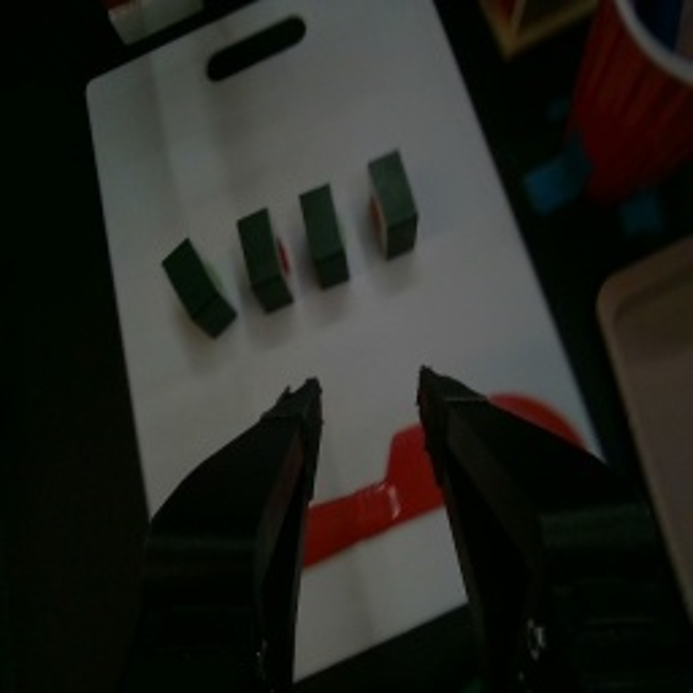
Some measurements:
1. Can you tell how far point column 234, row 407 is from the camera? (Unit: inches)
10.6 in.
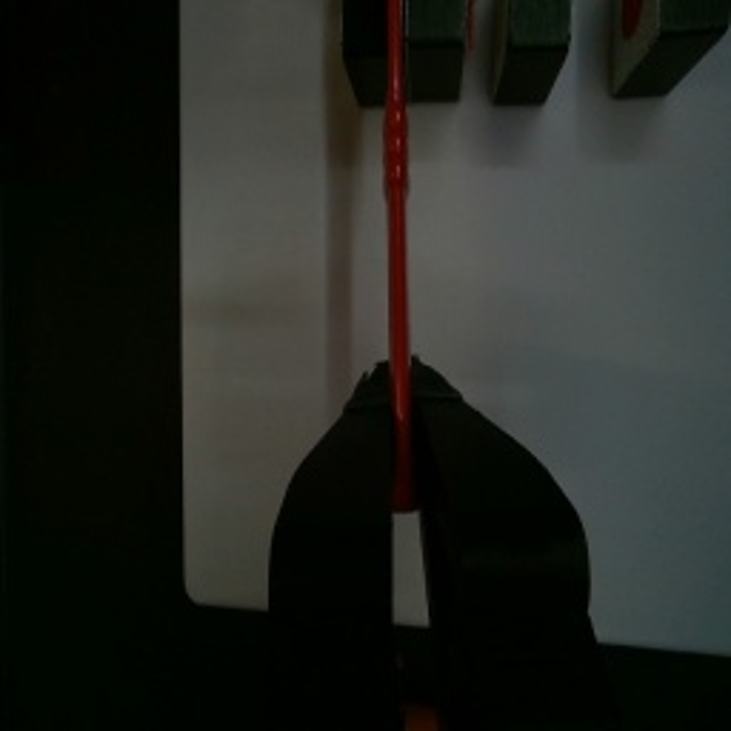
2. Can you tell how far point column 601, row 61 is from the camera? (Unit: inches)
6.4 in.
